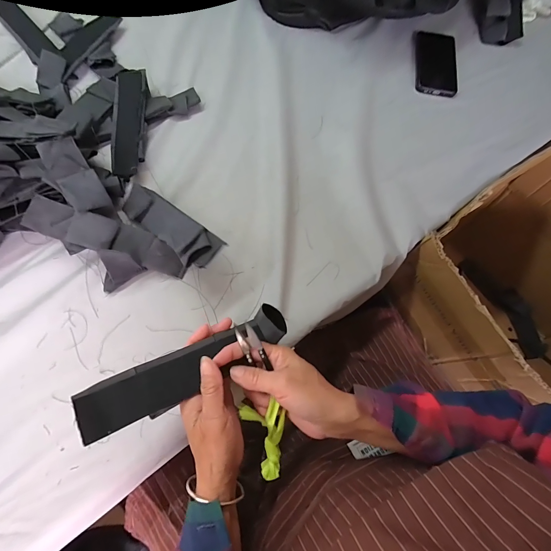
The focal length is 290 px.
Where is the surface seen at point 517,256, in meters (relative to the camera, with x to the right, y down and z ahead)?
(0.682, -0.054, 0.828)

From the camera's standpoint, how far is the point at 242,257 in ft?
1.378

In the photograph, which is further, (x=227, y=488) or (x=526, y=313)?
(x=526, y=313)

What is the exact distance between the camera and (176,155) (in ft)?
1.552

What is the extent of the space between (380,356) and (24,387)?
1.623 ft

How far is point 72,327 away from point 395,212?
484 millimetres

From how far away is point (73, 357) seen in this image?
36.3 centimetres

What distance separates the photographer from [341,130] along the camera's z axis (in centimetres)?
49.2

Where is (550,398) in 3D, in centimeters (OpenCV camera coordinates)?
(33.9, 15.2, 36.2)

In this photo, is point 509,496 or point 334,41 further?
point 334,41

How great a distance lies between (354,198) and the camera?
0.453 m

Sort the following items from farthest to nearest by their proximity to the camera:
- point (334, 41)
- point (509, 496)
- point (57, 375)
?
point (334, 41) > point (57, 375) > point (509, 496)

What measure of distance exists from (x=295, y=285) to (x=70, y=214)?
0.305 meters

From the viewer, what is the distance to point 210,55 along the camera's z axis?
0.557m

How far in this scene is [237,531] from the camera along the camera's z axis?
0.287 m

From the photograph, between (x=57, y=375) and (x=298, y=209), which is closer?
(x=57, y=375)

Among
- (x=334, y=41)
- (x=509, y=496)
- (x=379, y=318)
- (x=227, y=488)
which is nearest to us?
(x=509, y=496)

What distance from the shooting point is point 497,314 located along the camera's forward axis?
2.888 ft

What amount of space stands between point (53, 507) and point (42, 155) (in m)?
0.407

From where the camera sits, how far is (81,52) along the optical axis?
0.545 m

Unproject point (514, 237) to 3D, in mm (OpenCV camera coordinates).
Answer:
(646, -103, 795)

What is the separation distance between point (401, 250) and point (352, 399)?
245 mm

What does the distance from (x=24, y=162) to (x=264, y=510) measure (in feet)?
1.730
